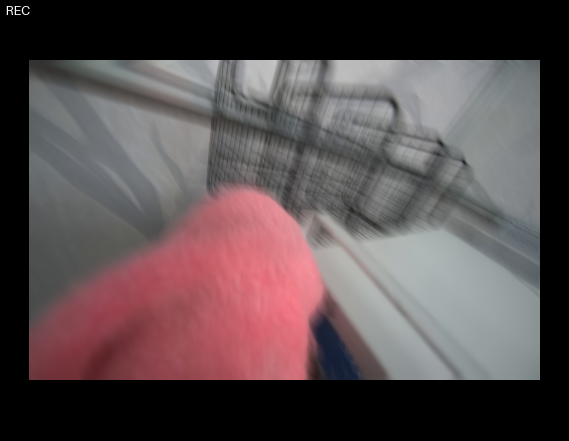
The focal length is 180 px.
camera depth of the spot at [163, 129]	239 millimeters
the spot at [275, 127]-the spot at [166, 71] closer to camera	the spot at [166, 71]
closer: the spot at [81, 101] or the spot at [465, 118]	the spot at [81, 101]
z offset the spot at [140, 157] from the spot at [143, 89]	60 millimeters
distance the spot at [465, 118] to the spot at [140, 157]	875 millimeters
